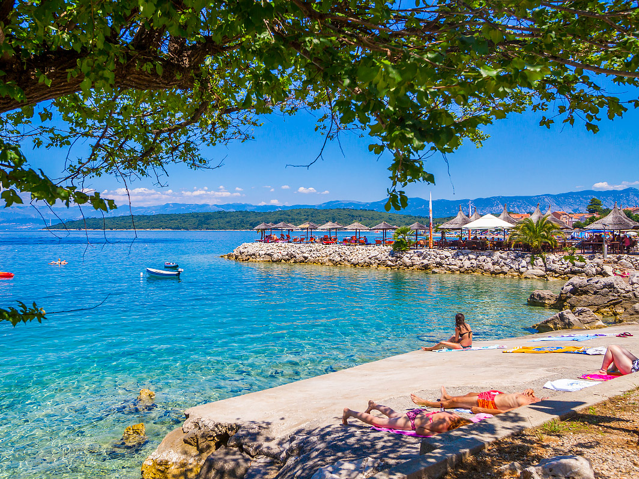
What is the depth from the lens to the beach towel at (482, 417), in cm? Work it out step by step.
Opposite edges: (471, 421), (491, 414)
Real size parallel to the image plane ≈ 22.9 cm
Size in pixels = sqrt((491 - 471)^2 + (421 - 414)^2) = 21 px
Focal length ≈ 390 px
Depth = focal length * real size / size in pixels = 390 * 22.9 / 21 = 425.3 cm
